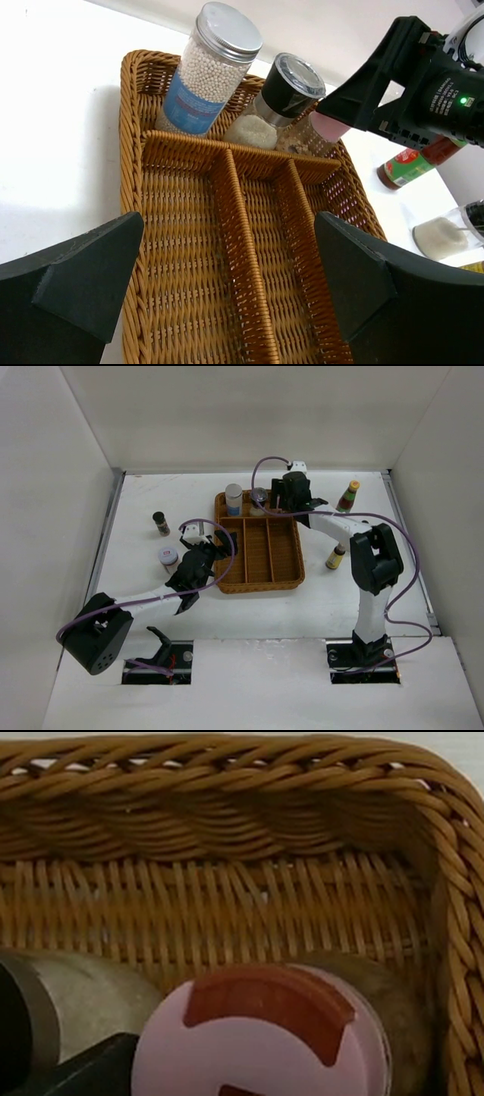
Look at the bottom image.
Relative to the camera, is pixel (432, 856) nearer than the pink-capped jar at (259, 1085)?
no
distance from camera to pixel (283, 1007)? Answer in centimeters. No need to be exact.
14cm
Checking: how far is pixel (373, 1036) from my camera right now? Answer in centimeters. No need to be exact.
15cm
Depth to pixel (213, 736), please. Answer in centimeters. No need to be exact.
21cm
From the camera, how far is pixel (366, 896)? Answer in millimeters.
243mm
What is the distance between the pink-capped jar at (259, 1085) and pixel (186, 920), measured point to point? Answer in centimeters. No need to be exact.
13cm
